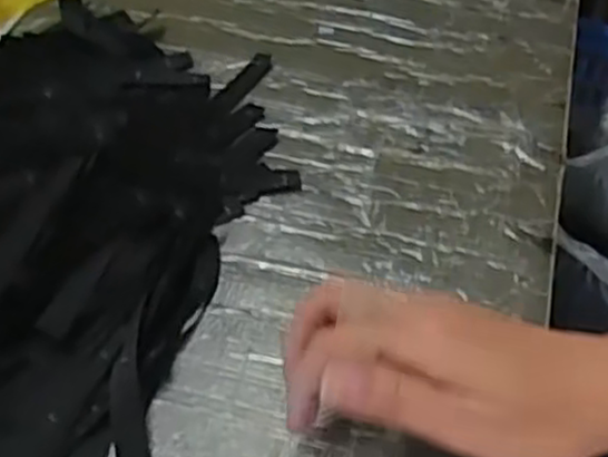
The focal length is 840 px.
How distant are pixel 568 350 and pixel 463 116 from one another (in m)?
0.220

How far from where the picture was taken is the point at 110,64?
534mm

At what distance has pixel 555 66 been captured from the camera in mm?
535

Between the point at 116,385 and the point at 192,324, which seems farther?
the point at 192,324

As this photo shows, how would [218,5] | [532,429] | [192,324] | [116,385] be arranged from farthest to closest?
[218,5]
[192,324]
[116,385]
[532,429]

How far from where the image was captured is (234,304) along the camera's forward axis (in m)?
0.437

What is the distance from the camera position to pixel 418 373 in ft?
1.024

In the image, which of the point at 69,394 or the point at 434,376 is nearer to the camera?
the point at 434,376

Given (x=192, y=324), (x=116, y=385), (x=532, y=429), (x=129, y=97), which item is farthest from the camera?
(x=129, y=97)

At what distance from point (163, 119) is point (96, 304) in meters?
0.130

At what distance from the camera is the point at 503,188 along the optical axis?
0.475 m

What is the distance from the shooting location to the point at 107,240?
1.430 feet

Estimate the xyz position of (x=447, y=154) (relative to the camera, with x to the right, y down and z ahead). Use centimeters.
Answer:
(8.6, -4.4, 49.3)

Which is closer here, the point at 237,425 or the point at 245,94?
the point at 237,425

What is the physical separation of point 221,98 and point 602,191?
0.433m

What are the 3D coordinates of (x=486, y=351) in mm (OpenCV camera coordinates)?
(68, 46, 311)

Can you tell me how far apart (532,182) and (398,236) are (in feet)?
0.291

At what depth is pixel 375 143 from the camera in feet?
1.642

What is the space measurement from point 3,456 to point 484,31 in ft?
1.267

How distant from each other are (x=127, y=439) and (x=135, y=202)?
0.126 metres

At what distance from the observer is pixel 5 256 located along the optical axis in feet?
1.403

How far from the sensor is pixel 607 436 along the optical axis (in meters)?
0.313

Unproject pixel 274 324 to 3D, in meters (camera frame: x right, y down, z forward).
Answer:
(-0.014, 0.048, 0.428)
